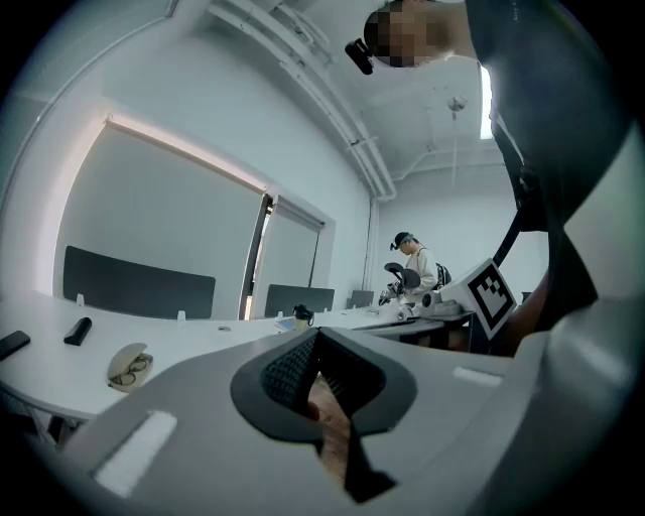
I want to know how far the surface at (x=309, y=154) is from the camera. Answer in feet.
Around 4.3 feet.
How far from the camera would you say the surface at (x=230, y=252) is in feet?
The depth is 3.1 feet.
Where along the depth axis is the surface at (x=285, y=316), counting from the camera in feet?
That's 3.4 feet.
